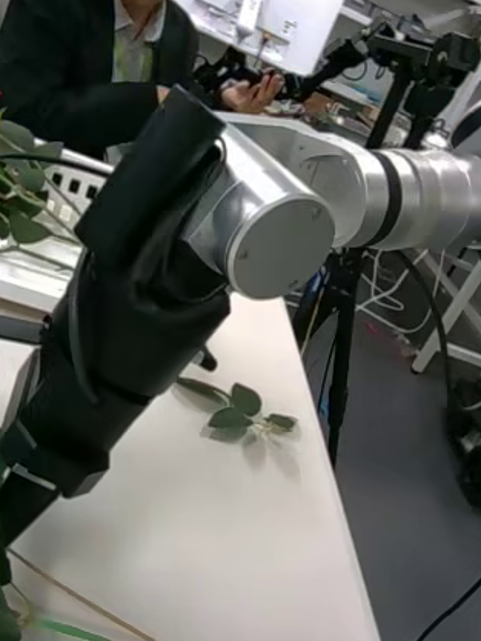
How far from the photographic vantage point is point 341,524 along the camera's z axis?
1.867 ft

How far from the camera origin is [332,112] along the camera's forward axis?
3240 mm

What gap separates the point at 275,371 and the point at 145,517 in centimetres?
32.4

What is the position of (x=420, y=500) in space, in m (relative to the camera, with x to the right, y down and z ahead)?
(0.592, 0.594, 2.013)

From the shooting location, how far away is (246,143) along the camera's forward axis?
0.331m

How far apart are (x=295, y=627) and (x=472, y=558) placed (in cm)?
164.0

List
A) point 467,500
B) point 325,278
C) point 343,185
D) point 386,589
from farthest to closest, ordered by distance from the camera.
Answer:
point 467,500
point 386,589
point 325,278
point 343,185

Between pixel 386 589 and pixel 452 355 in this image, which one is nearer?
pixel 386 589

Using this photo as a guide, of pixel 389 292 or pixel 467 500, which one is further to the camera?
pixel 389 292

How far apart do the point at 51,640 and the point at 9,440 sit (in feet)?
0.435

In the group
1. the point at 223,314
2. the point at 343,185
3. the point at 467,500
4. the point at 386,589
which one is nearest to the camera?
the point at 223,314

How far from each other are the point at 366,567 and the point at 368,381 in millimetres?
1033

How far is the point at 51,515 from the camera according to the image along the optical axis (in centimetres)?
44.3

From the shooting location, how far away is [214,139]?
30.6 cm

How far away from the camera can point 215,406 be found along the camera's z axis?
646mm

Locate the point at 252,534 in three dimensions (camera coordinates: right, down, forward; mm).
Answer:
(10, 181, 512)

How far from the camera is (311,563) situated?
1.678ft

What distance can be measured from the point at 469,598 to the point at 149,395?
170.0 cm

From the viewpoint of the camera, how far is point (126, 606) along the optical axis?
407mm

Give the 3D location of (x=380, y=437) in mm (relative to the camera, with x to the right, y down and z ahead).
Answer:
(513, 429, 2239)

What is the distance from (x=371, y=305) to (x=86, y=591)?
3071 mm

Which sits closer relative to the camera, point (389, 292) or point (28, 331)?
point (28, 331)

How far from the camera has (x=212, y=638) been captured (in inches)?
16.29
